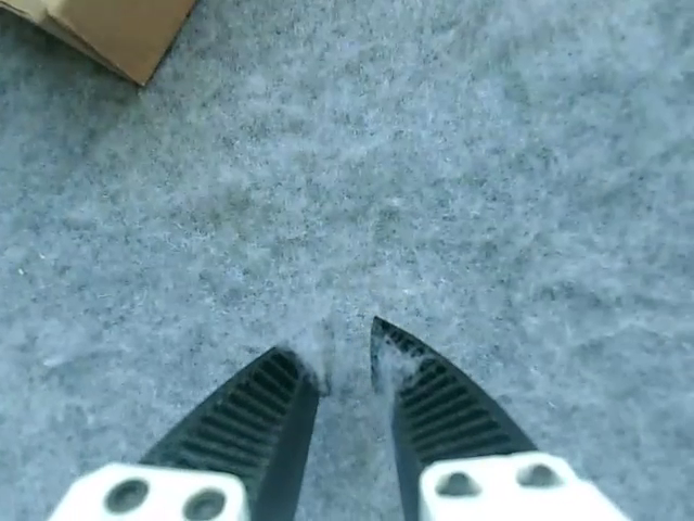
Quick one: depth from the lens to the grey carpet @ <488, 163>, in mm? 133
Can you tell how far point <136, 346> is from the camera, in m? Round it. 0.15
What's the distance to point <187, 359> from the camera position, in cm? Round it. 14
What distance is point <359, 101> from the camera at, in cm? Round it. 14
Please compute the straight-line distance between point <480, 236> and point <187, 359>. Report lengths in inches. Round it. 4
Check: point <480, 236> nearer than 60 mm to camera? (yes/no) No.
